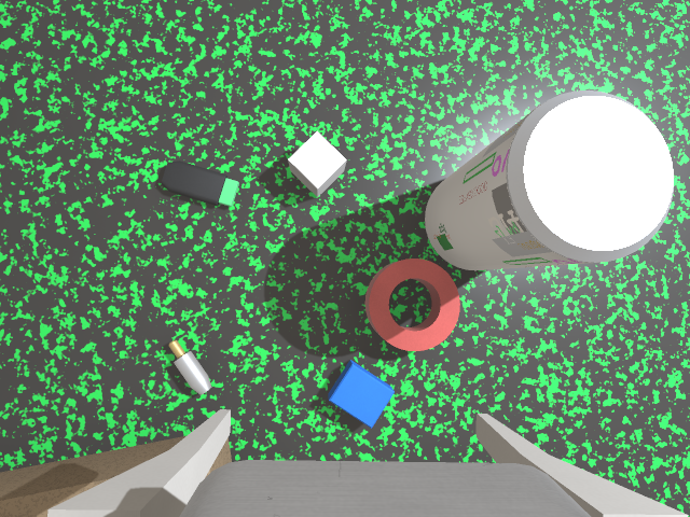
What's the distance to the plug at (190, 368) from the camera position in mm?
240

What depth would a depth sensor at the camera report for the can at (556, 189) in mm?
146

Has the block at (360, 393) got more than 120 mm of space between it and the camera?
yes

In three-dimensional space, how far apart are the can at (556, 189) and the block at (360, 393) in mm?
159

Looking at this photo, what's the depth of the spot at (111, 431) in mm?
245

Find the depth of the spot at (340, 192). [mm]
264

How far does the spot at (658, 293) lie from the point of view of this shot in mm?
276

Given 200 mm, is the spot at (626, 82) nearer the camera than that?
no

